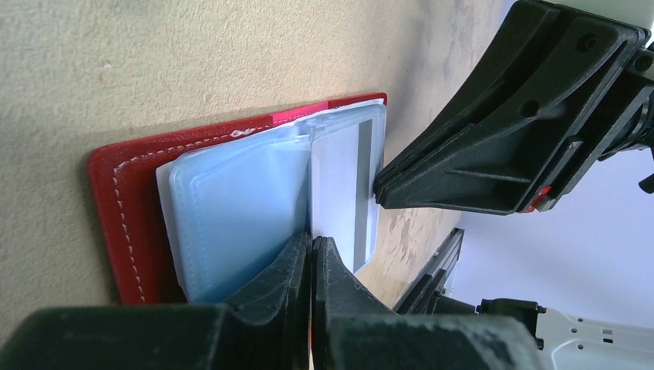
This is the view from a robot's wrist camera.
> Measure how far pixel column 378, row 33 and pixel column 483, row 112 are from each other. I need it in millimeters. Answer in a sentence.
The vector from pixel column 378, row 33 to pixel column 483, row 112 has a length of 72 mm.
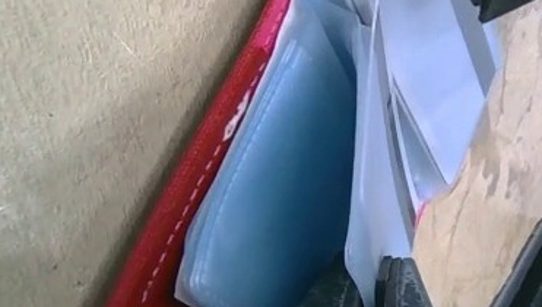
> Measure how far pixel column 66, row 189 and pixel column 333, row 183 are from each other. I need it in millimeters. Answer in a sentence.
The vector from pixel column 66, row 189 to pixel column 333, row 183 has a length of 54 mm.
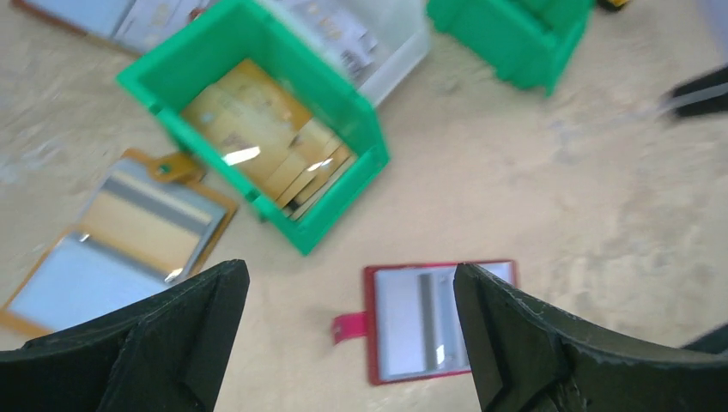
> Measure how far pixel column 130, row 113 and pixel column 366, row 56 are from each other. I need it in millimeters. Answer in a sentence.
The vector from pixel column 130, row 113 to pixel column 366, row 56 has a length of 225 mm.
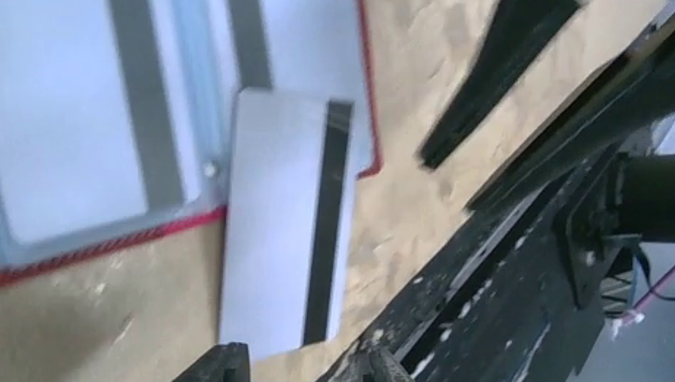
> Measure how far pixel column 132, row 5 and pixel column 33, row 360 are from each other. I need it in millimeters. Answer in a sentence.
The vector from pixel column 132, row 5 to pixel column 33, row 360 has a length of 91 mm.
